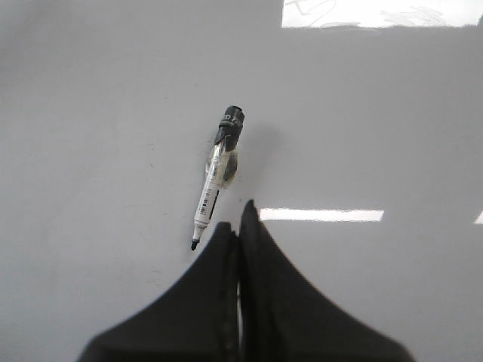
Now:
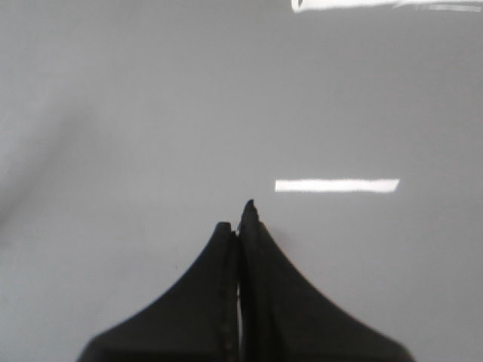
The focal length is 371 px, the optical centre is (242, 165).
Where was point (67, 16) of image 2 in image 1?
out of view
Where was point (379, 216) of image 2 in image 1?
[385, 107]
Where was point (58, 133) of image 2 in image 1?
[25, 13]
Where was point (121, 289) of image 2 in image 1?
[87, 184]
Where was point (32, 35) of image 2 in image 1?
out of view
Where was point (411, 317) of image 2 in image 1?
[424, 217]
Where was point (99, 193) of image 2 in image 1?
[68, 77]
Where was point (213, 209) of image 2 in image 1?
[199, 97]
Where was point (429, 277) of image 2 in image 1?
[442, 173]
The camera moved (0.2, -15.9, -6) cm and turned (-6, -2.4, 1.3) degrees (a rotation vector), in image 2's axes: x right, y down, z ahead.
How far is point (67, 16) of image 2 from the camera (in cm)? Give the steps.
Match in image 1: out of view, so can't triangulate
Depth ≈ 46.8 cm
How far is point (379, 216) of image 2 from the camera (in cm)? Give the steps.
Match in image 1: (385, 107)
Lens distortion: small
Without the rotation = (385, 107) rotated by (6, 2.4, -1.3) degrees = (405, 61)
Shift in y = 61 - 216 = -155 px
Pixels from centre = 61 - 165 = -104 px
Depth = (focal length · move down - pixels from centre · move ahead) / shift = (371 · (-15.9) - (-104) · (-6)) / (-155) = (-5898.9 - 624) / (-155) = -6522.9 / (-155) = 42.1 cm
